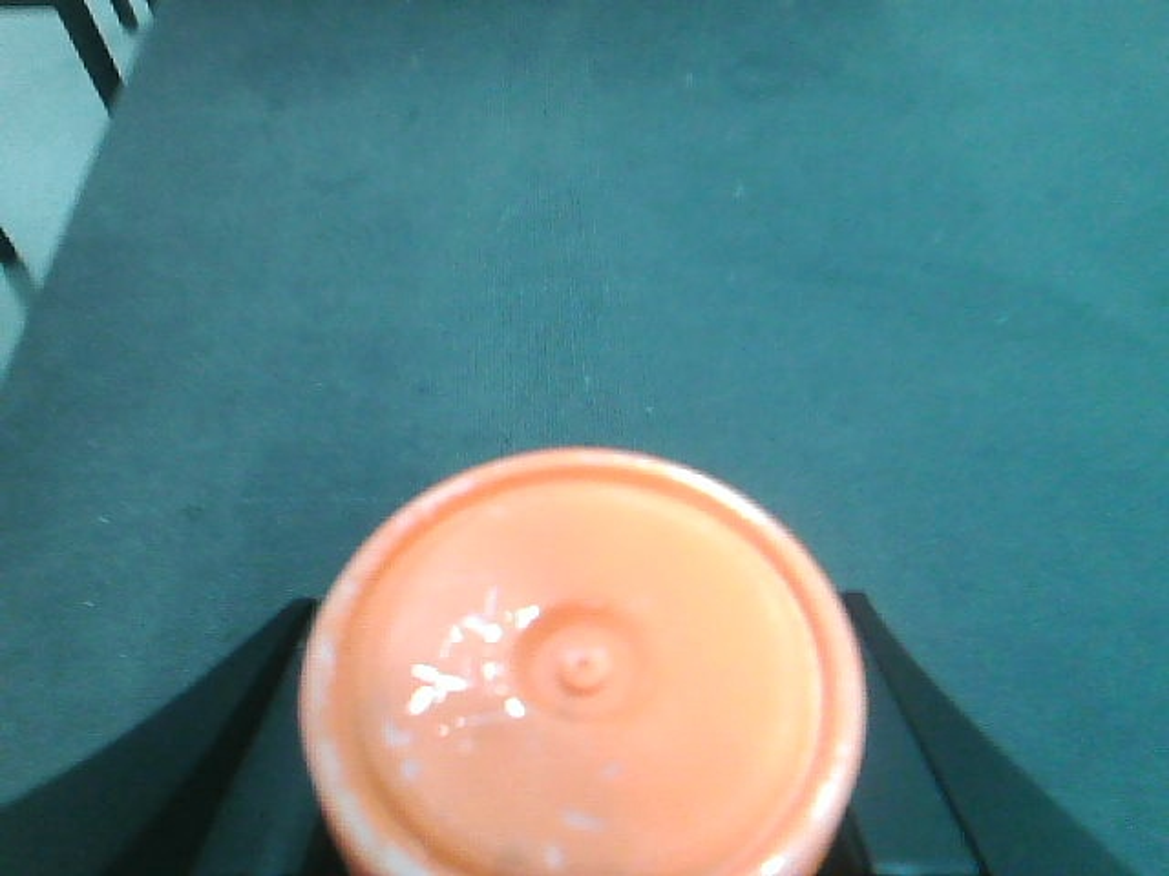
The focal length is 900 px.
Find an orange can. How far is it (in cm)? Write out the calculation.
Location: (581, 665)
Endpoints: (305, 662), (859, 662)
Size in the image = 859 - 305 = 554 px
True size ≈ 5.2 cm
Depth = focal length × true size / size in the image = 900 × 5.2 / 554 = 8.4 cm
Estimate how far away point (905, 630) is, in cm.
39.9
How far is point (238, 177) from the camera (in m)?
0.604
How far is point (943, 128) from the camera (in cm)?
60.3
